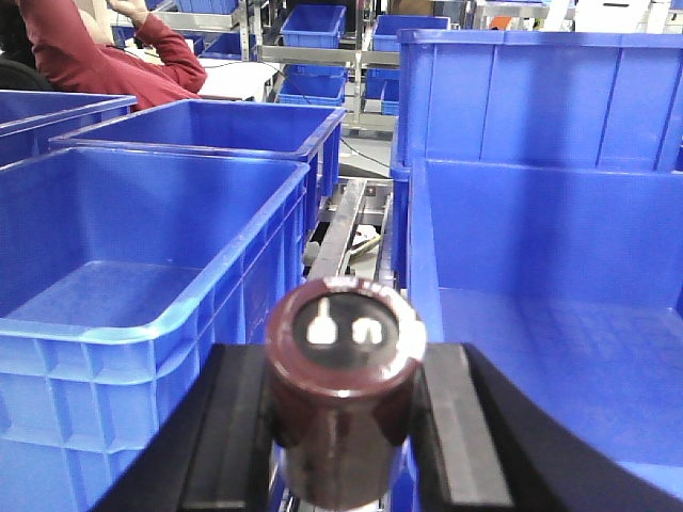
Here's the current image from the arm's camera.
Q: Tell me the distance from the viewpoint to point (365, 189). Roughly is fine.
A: Around 109 cm
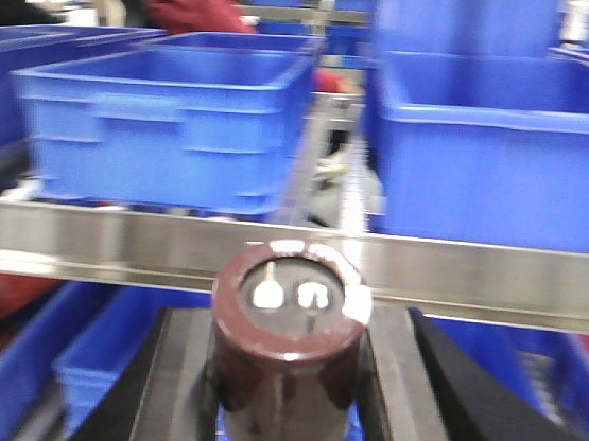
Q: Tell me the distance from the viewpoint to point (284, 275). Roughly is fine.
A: Around 11 cm
